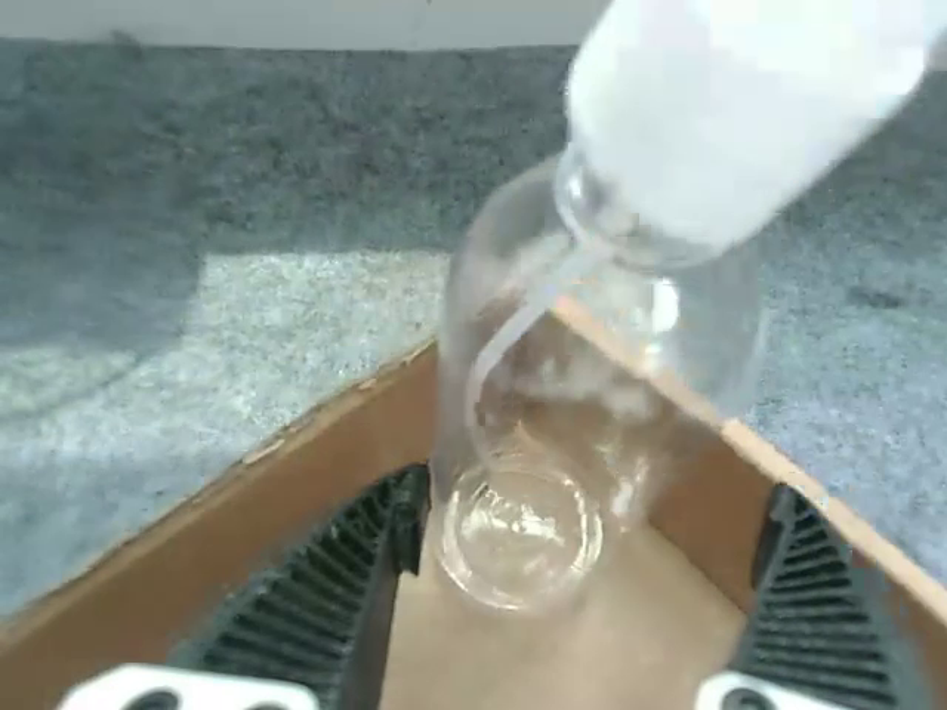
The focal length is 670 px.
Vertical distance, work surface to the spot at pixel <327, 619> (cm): 5.6
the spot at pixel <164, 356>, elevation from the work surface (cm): 0.0
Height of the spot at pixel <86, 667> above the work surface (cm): 2.0
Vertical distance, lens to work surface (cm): 14.9
